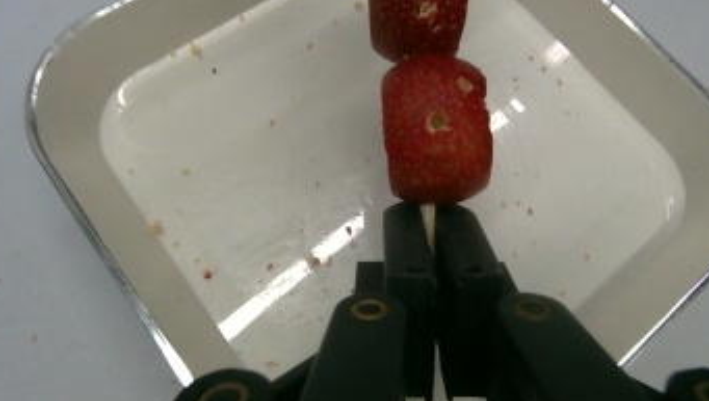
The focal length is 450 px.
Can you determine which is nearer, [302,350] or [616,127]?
[302,350]

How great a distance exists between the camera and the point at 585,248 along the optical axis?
0.122m

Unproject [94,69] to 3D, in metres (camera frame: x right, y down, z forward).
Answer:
(-0.070, -0.035, 0.126)

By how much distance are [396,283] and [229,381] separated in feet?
0.101

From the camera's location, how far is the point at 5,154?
13.0cm

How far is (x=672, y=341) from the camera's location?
11.7cm

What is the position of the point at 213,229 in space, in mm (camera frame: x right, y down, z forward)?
(-37, 8, 121)

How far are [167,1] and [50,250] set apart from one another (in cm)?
7.4

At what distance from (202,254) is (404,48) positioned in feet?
0.236

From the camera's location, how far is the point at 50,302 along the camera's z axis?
0.384 ft

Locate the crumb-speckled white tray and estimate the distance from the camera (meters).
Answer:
(125,96), 0.133 meters

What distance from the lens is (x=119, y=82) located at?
0.132 metres

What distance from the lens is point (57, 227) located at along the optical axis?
0.123 metres

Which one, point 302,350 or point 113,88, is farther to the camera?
point 113,88

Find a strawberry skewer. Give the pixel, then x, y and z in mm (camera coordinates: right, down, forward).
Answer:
(427, 96), at (14, -20, 86)

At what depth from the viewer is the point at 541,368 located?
56 millimetres

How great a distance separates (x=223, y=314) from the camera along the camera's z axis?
0.114m

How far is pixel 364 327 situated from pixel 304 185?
65 millimetres
